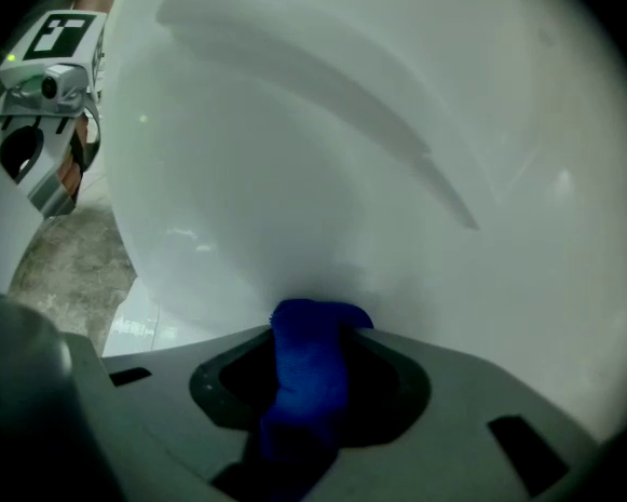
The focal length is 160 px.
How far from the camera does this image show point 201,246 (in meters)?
0.078

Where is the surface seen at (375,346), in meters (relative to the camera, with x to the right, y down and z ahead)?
(0.029, 0.045, 0.069)

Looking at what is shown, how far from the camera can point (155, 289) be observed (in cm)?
7.9

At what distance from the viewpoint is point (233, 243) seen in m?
0.081

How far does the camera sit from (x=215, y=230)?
0.078m

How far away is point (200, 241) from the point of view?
0.078 m

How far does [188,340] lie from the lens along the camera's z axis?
8.2 centimetres

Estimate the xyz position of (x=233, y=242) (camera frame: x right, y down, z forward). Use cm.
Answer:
(-4.2, -0.5, 8.1)

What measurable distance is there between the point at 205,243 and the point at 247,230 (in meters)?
0.025

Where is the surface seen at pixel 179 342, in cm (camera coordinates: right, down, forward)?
(-8.8, 6.2, 8.0)

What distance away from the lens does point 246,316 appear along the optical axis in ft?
0.293

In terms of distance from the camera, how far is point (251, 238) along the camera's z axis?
8.2cm

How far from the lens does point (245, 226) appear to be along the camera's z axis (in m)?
0.080
